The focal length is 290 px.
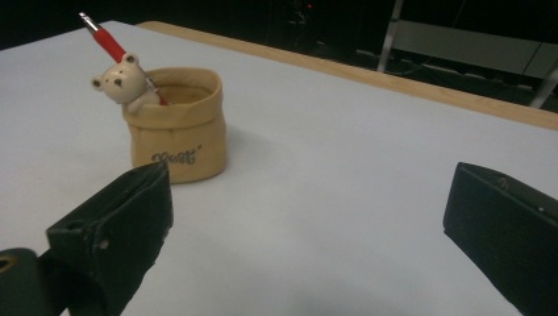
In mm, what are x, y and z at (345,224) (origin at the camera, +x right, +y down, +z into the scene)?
(51, 51, 219)

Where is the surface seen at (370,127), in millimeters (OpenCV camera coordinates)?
(103, -34, 320)

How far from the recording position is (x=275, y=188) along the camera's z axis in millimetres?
245

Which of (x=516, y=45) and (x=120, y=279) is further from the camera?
(x=516, y=45)

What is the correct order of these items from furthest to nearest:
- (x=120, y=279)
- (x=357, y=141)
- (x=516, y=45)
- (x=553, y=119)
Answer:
(x=516, y=45)
(x=553, y=119)
(x=357, y=141)
(x=120, y=279)

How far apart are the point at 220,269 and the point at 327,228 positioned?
0.270 ft

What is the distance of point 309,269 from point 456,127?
0.823ft

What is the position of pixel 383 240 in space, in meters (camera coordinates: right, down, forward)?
(0.077, 0.061, 0.210)

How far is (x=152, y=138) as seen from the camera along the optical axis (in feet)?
0.688

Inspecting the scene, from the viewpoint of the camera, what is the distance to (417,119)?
0.336m

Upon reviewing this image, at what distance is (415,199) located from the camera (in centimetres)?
24.0

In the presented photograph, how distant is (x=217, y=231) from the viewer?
0.212 metres

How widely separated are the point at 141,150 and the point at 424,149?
26.5cm

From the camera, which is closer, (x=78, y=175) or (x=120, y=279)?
(x=120, y=279)

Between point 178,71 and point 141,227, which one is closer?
point 141,227

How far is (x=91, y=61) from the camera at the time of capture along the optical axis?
0.438 meters

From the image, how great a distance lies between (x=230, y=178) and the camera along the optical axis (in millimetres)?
254

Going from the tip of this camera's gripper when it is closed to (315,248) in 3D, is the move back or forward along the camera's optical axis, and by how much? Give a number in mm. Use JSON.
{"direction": "forward", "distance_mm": 91}

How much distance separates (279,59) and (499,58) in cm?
146.6

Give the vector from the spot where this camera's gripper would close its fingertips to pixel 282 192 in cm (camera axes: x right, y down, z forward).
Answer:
(-0.6, 2.3, 13.0)

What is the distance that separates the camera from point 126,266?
0.211 feet

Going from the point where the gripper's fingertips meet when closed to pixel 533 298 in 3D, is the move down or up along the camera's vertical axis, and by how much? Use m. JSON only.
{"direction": "down", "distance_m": 0.025}

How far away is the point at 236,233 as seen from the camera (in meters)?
0.211

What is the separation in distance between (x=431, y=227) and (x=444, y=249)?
0.019 metres

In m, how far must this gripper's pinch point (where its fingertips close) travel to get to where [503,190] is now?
0.063

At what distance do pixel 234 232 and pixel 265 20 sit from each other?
5.218 ft

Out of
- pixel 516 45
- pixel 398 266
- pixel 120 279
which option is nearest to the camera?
pixel 120 279
